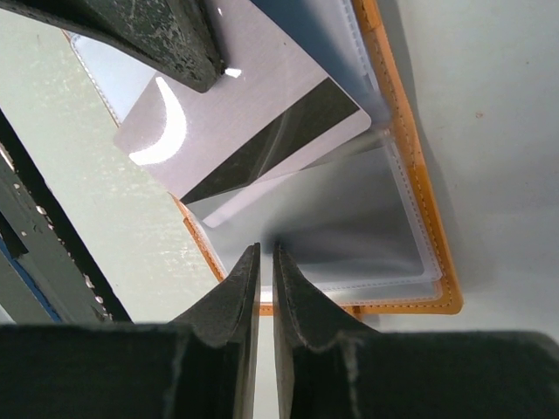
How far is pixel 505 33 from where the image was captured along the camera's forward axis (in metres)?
0.096

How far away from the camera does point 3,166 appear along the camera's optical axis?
19.8 centimetres

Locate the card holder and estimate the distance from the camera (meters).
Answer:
(422, 219), 0.122 meters

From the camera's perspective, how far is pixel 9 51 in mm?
156

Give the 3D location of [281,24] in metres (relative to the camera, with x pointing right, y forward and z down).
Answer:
(0.001, 0.105, -0.052)

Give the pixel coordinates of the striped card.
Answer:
(245, 131)

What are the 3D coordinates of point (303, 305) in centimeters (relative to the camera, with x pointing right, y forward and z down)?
(0.5, 8.7, 2.2)

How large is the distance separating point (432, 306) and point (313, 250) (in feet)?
0.160

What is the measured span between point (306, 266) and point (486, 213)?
6.6 cm

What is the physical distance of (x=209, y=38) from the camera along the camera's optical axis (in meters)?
0.096

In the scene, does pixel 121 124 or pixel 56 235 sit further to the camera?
pixel 56 235

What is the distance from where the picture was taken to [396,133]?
0.112m

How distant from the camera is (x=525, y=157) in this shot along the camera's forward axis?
10.9 cm

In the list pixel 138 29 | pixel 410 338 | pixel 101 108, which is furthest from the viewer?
pixel 101 108

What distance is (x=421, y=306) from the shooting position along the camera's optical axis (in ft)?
0.468

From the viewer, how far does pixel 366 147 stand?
0.378 ft

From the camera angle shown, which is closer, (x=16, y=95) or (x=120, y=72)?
(x=120, y=72)

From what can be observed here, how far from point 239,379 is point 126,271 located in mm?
181

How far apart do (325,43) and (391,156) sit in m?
0.038
